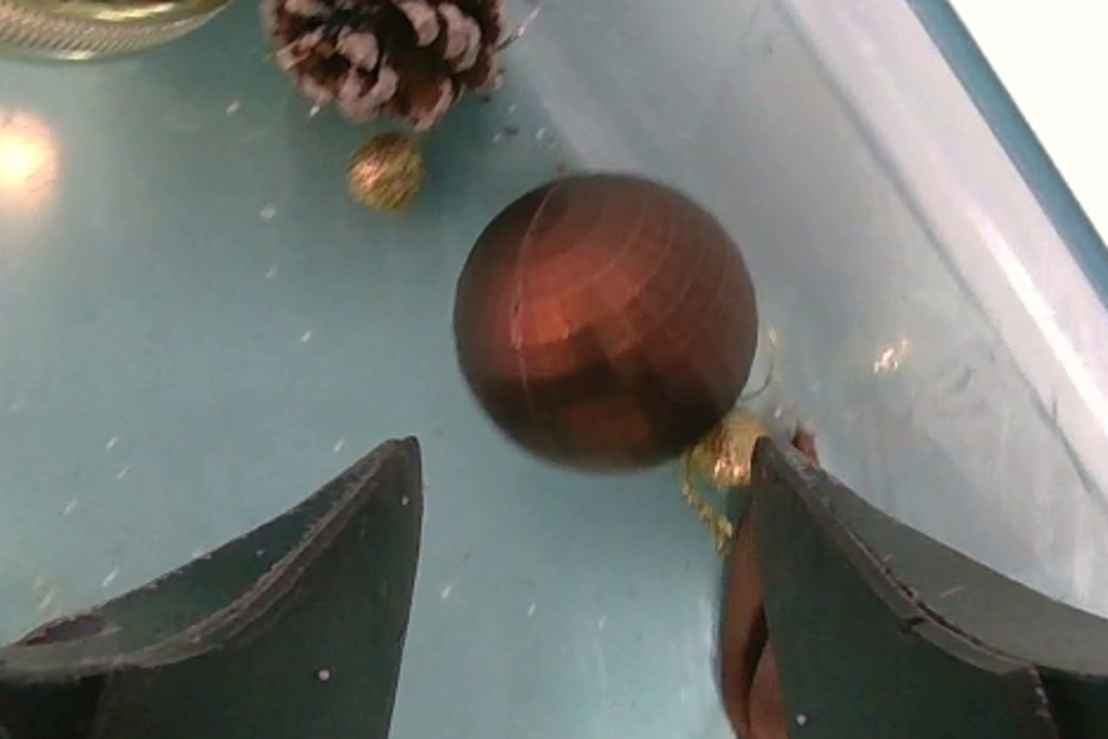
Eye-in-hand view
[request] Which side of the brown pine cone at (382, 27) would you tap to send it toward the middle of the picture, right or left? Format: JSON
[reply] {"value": "left"}
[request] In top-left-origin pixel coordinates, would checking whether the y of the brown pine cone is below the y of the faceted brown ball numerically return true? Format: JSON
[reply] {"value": "yes"}
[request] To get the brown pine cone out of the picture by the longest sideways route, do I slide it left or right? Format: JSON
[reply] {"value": "right"}
